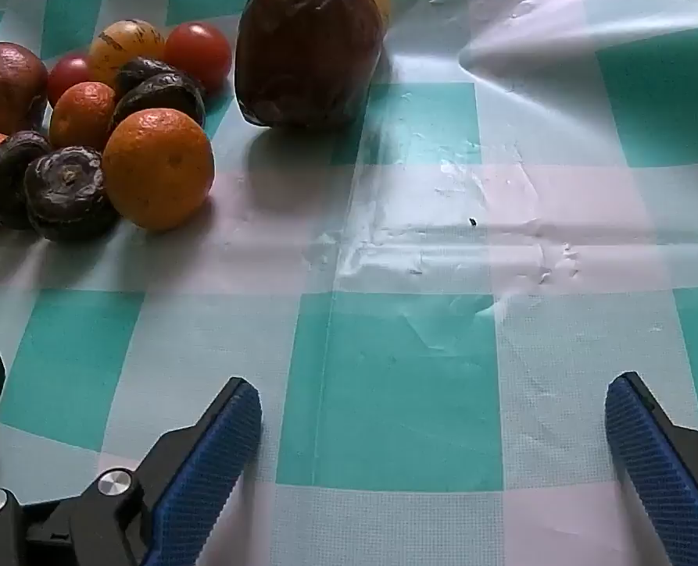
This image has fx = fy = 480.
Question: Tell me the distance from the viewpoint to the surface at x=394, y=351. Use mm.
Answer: 131 mm

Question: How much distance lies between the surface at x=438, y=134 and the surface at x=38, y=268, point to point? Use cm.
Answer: 17.6 cm

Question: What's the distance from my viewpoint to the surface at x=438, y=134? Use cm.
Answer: 17.8 cm

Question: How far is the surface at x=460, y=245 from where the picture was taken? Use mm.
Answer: 147 mm

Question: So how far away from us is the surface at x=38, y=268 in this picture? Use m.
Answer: 0.174 m

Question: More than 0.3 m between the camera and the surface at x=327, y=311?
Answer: no

